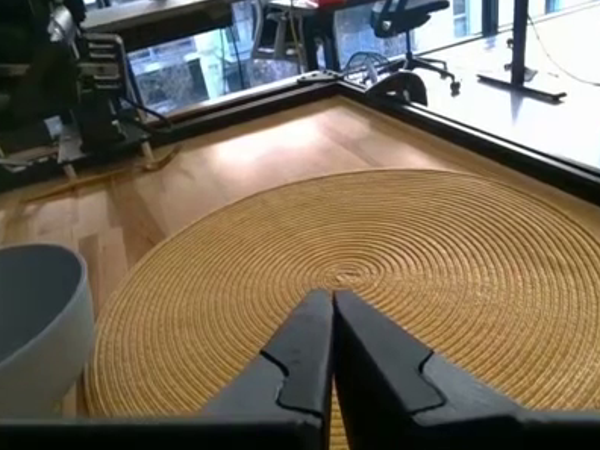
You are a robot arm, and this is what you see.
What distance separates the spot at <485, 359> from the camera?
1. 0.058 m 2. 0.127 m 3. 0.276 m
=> 3.
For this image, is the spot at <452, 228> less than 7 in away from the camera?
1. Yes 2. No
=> 2.
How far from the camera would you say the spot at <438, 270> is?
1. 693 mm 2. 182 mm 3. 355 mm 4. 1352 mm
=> 3.
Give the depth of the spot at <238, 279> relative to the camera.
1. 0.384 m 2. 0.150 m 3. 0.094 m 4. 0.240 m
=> 1.
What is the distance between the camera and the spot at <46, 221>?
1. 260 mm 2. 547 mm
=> 2.
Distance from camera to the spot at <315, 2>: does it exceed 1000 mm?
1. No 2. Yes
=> 2.
